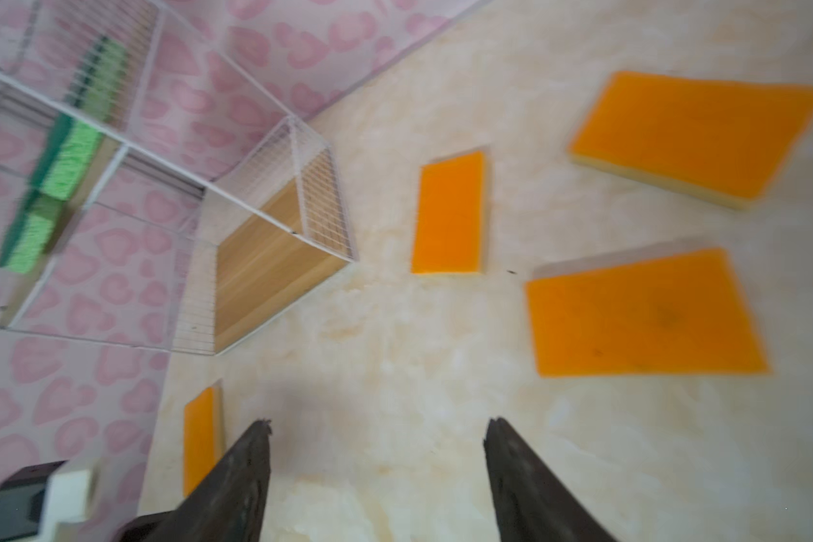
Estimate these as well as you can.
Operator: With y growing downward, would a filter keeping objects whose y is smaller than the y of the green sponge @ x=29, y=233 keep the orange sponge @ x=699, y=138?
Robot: yes
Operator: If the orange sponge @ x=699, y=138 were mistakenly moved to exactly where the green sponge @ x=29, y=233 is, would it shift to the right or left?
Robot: left
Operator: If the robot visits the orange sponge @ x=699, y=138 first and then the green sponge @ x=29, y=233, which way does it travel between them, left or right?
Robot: left
